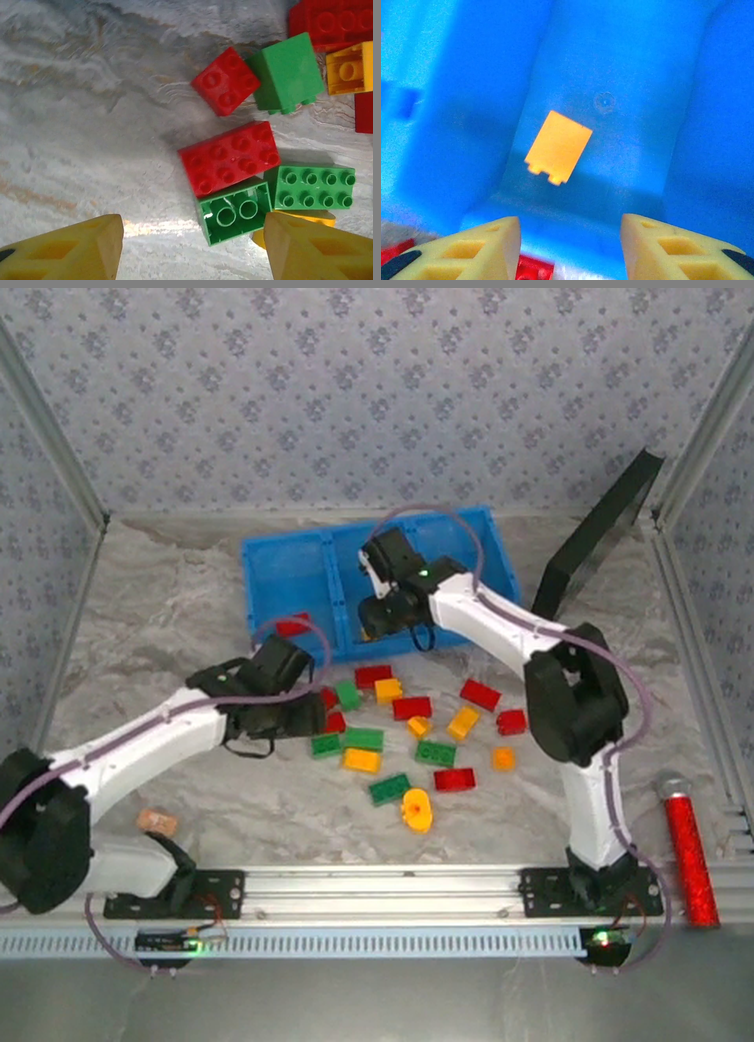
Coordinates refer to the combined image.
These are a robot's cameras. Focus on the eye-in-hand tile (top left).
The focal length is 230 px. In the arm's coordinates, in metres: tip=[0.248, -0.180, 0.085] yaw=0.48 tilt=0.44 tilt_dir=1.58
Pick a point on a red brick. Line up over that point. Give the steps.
Red brick: at (228, 157)
Spot straight below the gripper: (171, 183)
Offset right in the picture ≈ 0.034 m
Offset up in the picture ≈ 0.020 m
Picture right, in the arm's axes = (cos(yaw), sin(yaw)) = (cos(0.48), sin(0.48)) = (0.887, 0.462)
Picture up, in the arm's axes = (-sin(yaw), cos(yaw)) = (-0.462, 0.887)
Move = offset right × picture right + offset up × picture up = 0.034 × (0.887, 0.462) + 0.020 × (-0.462, 0.887) = (0.021, 0.033) m
Target = tip + move = (0.248, -0.180) + (0.021, 0.033) = (0.269, -0.147) m
Distance to move = √(0.021² + 0.033²) = 0.039 m
Lined up to begin with (within 0.02 m)? 0.039 ≥ 0.02, so no
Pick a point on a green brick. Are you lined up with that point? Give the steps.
Green brick: at (235, 212)
Spot straight below the gripper: (171, 183)
Offset right in the picture ≈ 0.043 m
Offset up in the picture ≈ -0.019 m
Picture right, in the arm's axes = (cos(yaw), sin(yaw)) = (cos(0.48), sin(0.48)) = (0.887, 0.462)
Picture up, in the arm's axes = (-sin(yaw), cos(yaw)) = (-0.462, 0.887)
Move = offset right × picture right + offset up × picture up = 0.043 × (0.887, 0.462) + (-0.019) × (-0.462, 0.887) = (0.047, 0.003) m
Target = tip + move = (0.248, -0.180) + (0.047, 0.003) = (0.295, -0.177) m
Distance to move = √(0.047² + 0.003²) = 0.047 m
Lined up (within 0.02 m)? 0.047 ≥ 0.02, so no
